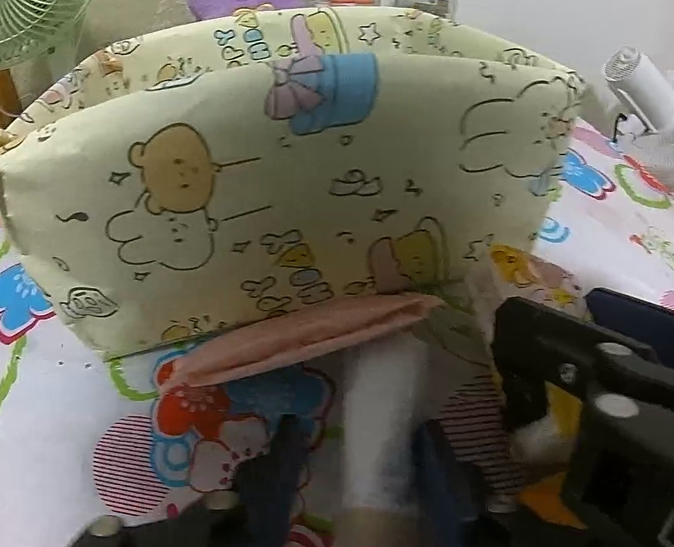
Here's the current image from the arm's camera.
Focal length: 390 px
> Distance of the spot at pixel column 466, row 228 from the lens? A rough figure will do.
14 centimetres
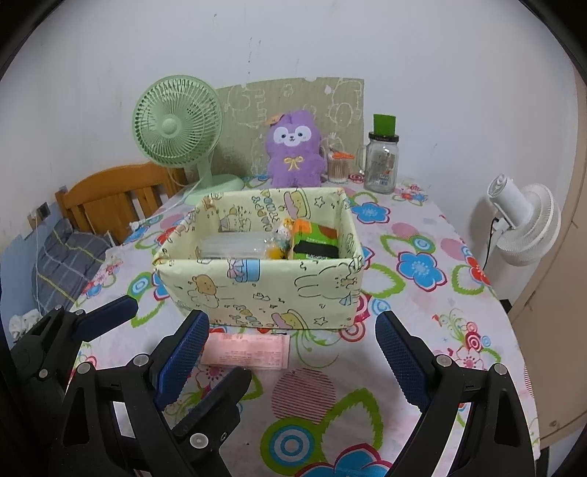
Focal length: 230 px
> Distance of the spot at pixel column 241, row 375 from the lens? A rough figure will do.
9 centimetres
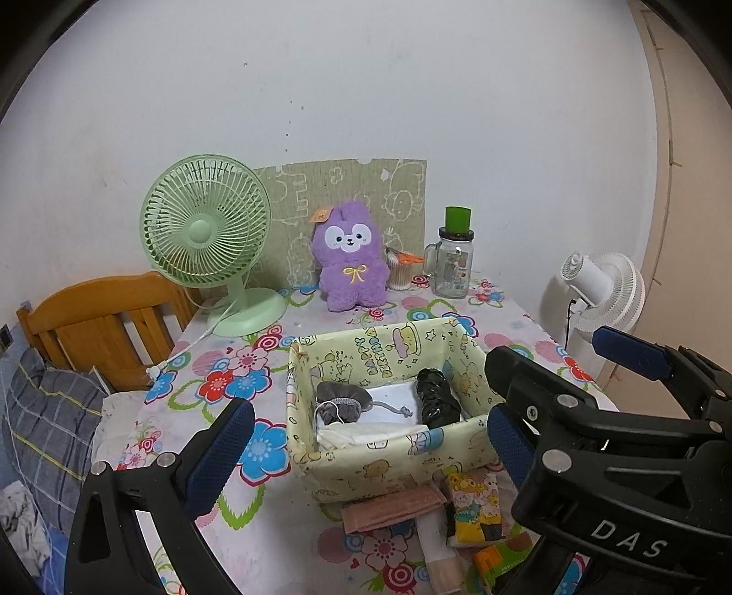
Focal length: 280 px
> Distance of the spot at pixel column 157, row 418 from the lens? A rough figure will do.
30 centimetres
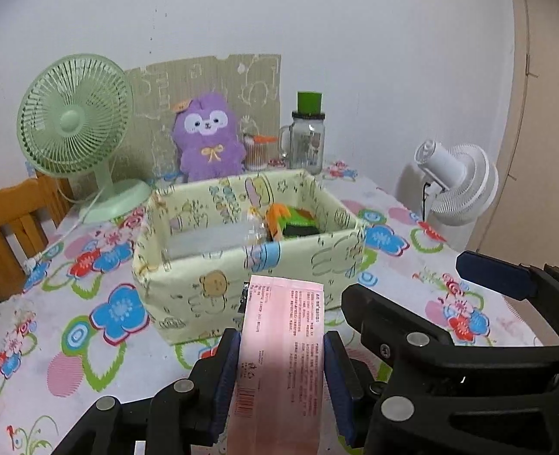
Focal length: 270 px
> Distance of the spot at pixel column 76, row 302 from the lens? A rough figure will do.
26 centimetres
